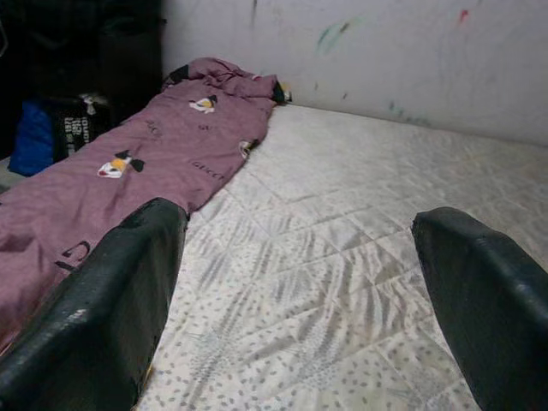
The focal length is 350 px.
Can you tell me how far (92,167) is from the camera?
857mm

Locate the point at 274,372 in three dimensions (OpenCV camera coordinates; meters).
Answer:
(0.000, 0.234, 0.470)

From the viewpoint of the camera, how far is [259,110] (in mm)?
1217

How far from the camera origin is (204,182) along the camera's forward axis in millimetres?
838

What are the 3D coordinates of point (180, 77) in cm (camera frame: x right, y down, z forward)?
(-37.8, -49.4, 139.3)

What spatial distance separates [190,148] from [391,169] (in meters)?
0.580

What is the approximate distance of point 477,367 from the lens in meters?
0.075

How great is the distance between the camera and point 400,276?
0.645 metres

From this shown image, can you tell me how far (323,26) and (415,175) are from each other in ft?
2.232

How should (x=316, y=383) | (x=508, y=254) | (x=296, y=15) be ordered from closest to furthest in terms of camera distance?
(x=508, y=254) → (x=316, y=383) → (x=296, y=15)

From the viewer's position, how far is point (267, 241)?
0.698m

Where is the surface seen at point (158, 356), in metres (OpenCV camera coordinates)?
(-0.159, 0.215, 0.477)

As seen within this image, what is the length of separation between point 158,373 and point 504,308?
19.14 inches

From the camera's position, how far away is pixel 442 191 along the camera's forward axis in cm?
93.1

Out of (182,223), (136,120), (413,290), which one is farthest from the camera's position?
(136,120)

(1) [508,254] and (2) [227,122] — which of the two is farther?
(2) [227,122]

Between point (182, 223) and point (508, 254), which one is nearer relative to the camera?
point (508, 254)

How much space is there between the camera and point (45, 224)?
64.7 cm

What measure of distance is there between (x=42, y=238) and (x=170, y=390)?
1.194 ft

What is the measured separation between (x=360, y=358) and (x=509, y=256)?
486 millimetres

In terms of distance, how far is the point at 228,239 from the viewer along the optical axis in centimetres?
69.4

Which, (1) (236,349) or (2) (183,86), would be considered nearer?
(1) (236,349)
